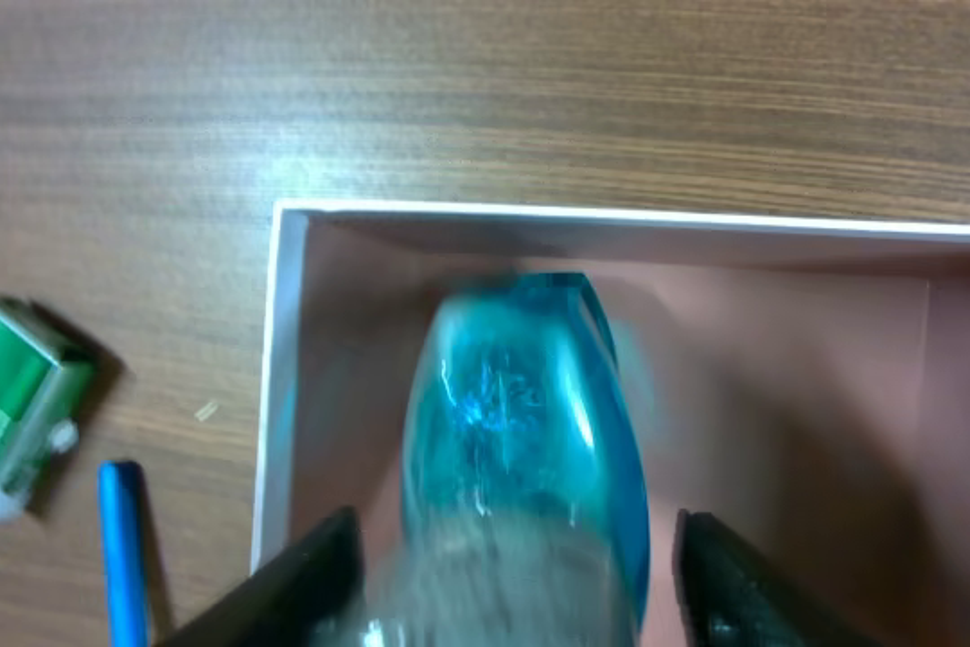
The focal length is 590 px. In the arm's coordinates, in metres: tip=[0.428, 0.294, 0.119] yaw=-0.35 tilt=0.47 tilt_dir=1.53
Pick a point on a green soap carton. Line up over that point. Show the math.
Green soap carton: at (26, 365)
Spot straight below the gripper: (532, 535)
Error right in the image ≈ -0.230 m
Error up in the image ≈ 0.018 m
Image right, in the arm's axes = (cos(yaw), sin(yaw)) = (cos(-0.35), sin(-0.35)) = (0.939, -0.343)
Image up, in the arm's axes = (-sin(yaw), cos(yaw)) = (0.343, 0.939)
Move = error right · image right + error up · image up = -0.230 · (0.939, -0.343) + 0.018 · (0.343, 0.939) = (-0.210, 0.096) m
New position = tip + move = (0.428, 0.294) + (-0.210, 0.096) = (0.218, 0.390) m
Length of the move = √((-0.210)² + 0.096²) = 0.231 m
Lined up already (within 0.02 m)? 0.231 ≥ 0.02, so no
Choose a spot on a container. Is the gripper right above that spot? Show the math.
Container: at (864, 371)
Spot straight below the gripper: (532, 535)
Error right in the image ≈ 0.099 m
Error up in the image ≈ 0.019 m
Image right, in the arm's axes = (cos(yaw), sin(yaw)) = (cos(-0.35), sin(-0.35)) = (0.939, -0.343)
Image up, in the arm's axes = (-sin(yaw), cos(yaw)) = (0.343, 0.939)
Move = error right · image right + error up · image up = 0.099 · (0.939, -0.343) + 0.019 · (0.343, 0.939) = (0.099, -0.016) m
New position = tip + move = (0.428, 0.294) + (0.099, -0.016) = (0.527, 0.278) m
Length of the move = √(0.099² + (-0.016)²) = 0.100 m
Lined up (within 0.02 m)? 0.100 ≥ 0.02, so no
